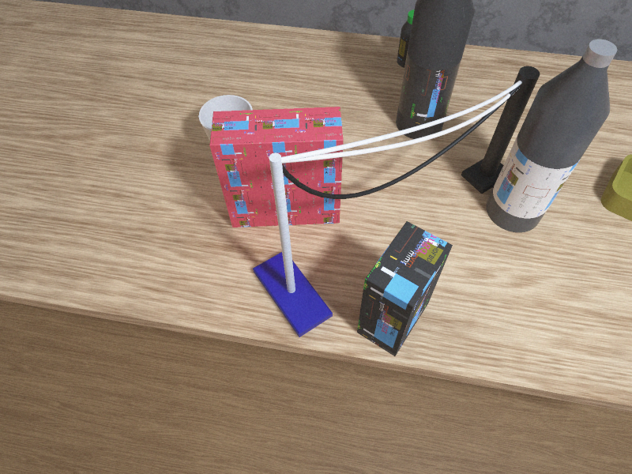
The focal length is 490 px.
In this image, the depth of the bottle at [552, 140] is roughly 0.620 metres.
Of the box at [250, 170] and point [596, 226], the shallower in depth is the box at [250, 170].
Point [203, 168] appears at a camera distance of 0.869 metres.
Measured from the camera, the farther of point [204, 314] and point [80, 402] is point [80, 402].
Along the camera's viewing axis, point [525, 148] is 0.662 metres out.
